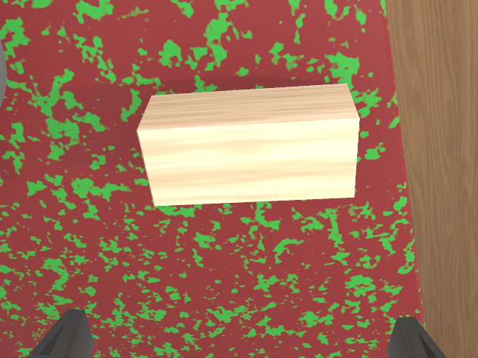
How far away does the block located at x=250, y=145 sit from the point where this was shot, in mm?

169 mm

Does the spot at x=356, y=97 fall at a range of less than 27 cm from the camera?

Yes

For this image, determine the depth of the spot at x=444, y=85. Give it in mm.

988 mm

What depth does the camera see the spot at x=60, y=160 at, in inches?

8.3 in

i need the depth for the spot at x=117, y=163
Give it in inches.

8.3 in

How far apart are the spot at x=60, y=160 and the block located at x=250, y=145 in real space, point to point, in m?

0.094 m

